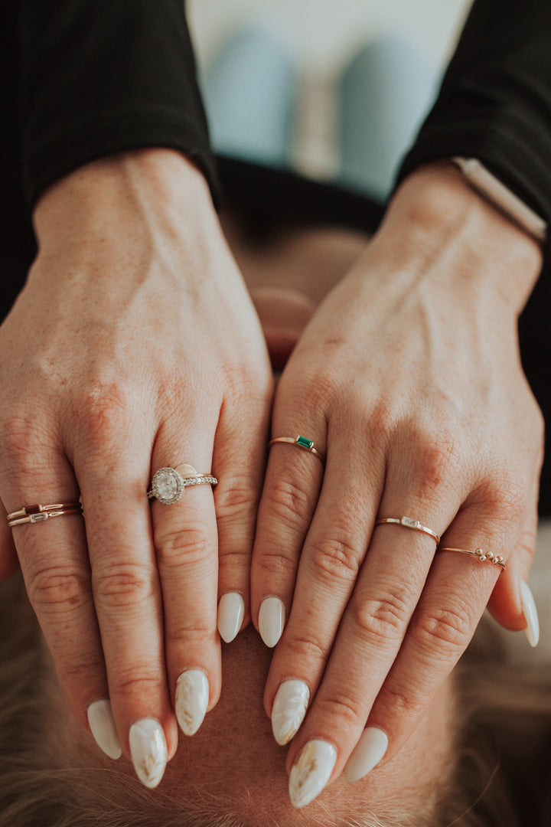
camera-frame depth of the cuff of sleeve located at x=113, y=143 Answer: About 266 mm.
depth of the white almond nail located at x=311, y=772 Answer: About 206 mm.
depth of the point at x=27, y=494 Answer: About 216 mm.
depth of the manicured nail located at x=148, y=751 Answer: About 203 mm.
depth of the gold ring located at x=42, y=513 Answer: About 214 mm.
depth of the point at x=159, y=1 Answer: About 300 mm.
